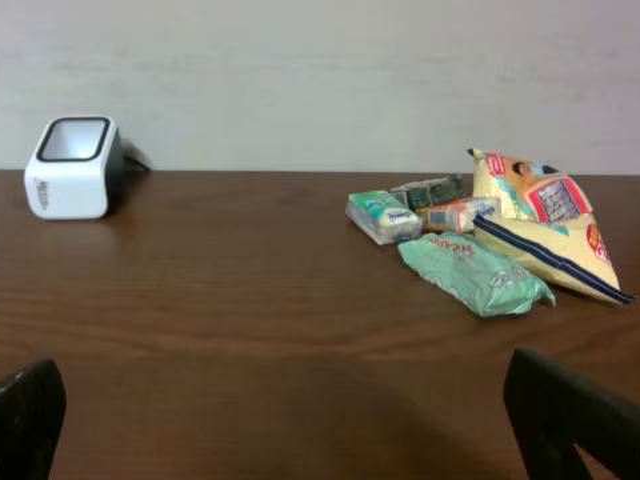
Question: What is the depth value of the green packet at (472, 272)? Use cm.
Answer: Around 35.5cm

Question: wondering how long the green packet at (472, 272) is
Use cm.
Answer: Around 10.4cm

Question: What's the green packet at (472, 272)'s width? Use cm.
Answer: Around 4.7cm

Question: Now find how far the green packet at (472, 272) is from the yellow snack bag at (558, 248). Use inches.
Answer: Around 2.8in

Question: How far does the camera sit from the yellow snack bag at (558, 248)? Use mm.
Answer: Around 353mm

